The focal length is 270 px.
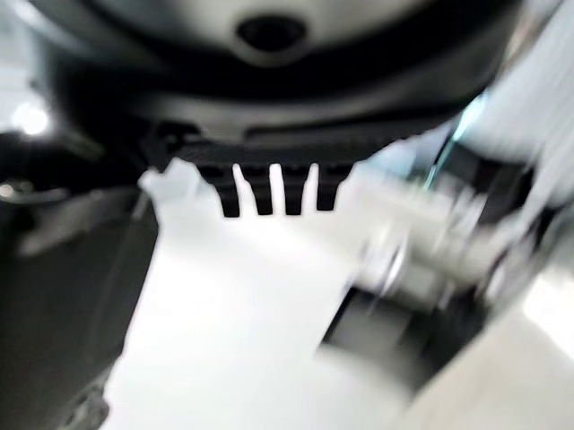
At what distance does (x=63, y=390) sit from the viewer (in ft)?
0.256

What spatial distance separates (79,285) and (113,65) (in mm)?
47

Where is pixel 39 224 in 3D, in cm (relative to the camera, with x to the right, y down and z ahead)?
(-4.5, 0.0, 4.9)

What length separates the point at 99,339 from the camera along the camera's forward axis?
0.074 m

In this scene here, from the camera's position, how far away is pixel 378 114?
0.061 m

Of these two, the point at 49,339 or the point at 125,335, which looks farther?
the point at 125,335

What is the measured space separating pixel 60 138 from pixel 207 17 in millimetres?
39

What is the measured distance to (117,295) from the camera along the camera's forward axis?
0.073 m

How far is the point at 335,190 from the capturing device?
141 millimetres

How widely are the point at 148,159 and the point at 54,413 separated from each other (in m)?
0.083

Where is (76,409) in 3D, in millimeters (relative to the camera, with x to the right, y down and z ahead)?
(-73, 64, 93)

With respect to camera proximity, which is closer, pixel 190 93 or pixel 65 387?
pixel 190 93

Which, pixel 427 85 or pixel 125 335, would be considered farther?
pixel 125 335

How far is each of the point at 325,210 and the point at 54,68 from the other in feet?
0.405

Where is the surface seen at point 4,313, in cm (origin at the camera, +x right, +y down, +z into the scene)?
(-5.3, 1.7, 5.0)

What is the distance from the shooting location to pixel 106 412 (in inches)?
5.03

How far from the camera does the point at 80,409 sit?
98 millimetres

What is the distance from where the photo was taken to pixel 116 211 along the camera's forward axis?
2.45 inches

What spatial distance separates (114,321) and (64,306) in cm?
1.8

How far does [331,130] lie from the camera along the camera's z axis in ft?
0.206
